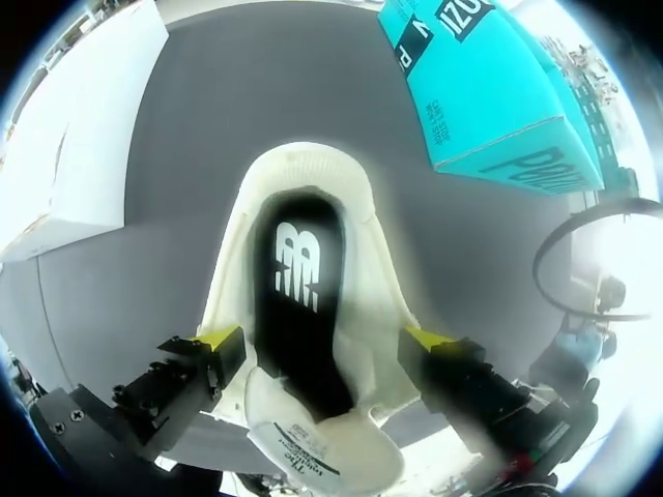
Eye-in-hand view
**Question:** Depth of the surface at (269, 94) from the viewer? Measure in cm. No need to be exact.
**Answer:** 17cm.

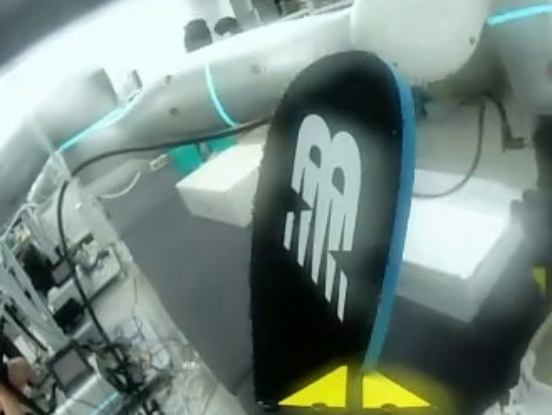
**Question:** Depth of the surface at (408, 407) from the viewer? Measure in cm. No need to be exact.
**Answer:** 8cm.

